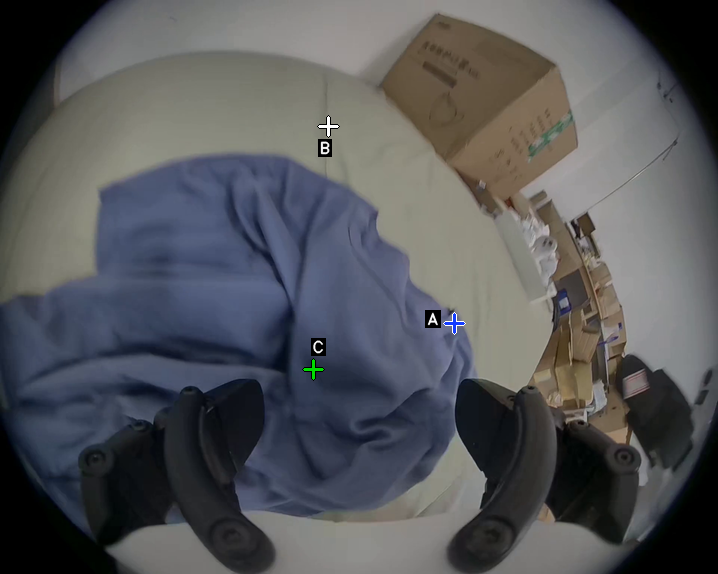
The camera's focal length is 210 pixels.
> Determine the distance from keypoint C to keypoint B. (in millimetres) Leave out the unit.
368
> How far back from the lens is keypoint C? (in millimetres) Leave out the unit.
144
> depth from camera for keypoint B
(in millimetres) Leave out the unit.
295
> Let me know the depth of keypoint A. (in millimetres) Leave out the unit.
243
